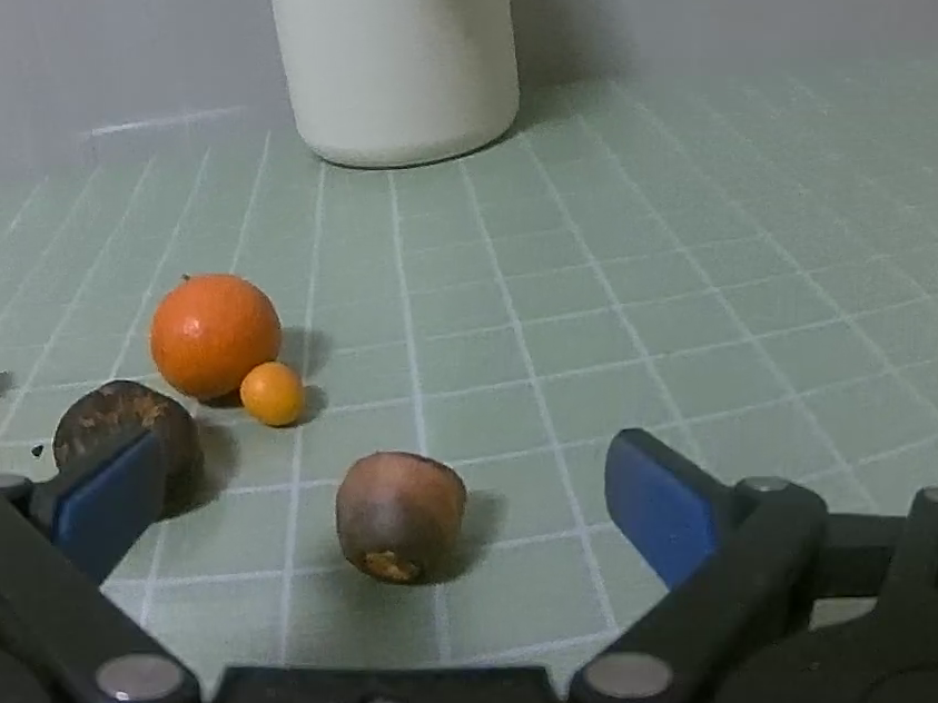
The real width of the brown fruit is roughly 3.0 cm.
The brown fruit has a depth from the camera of 17.9 cm.
